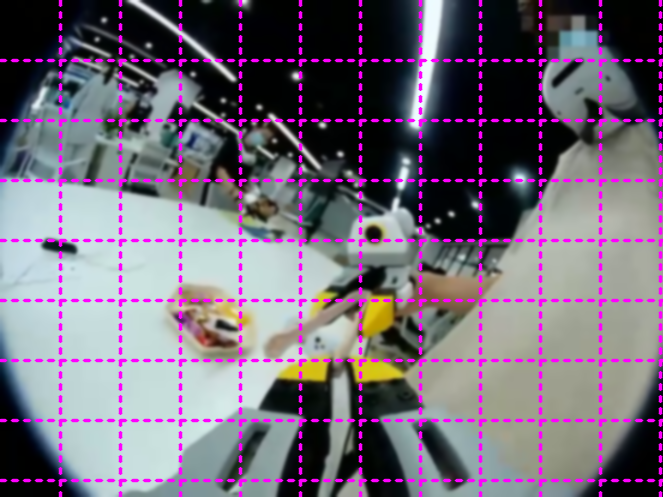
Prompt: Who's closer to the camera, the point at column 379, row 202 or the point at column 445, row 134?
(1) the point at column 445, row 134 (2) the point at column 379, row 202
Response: 1

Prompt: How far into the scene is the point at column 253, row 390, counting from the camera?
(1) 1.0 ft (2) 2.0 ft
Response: 1

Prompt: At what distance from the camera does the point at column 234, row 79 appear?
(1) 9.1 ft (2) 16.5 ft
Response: 1

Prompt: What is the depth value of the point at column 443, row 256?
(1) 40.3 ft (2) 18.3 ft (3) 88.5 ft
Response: 2

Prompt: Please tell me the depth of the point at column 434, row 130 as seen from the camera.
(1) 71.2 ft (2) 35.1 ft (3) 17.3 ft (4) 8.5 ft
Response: 4

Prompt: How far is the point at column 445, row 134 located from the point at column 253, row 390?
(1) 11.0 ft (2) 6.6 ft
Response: 1

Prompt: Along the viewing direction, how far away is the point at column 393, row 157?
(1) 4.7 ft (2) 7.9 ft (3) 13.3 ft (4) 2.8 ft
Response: 3

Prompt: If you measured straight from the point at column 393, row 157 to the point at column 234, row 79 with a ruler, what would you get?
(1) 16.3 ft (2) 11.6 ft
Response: 2

